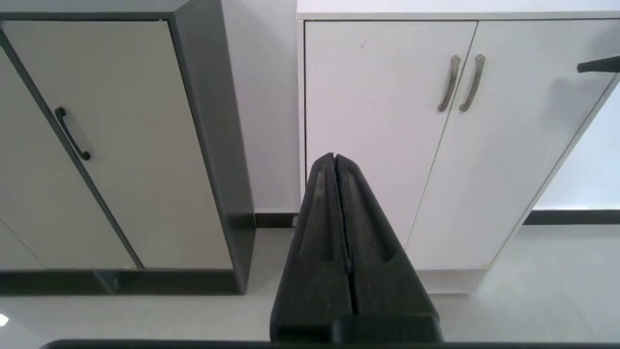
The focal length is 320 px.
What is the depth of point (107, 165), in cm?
60.8
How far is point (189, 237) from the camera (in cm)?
74.8
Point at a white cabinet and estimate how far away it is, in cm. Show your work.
Pixel: (387, 136)
Edge pixels: (305, 133), (441, 133)
Size in pixels = 441 - 305 = 136 px
Physical size: about 23.8 cm
Depth = focal length * physical size / size in pixels = 320 * 23.8 / 136 = 56.0 cm
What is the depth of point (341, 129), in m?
0.55
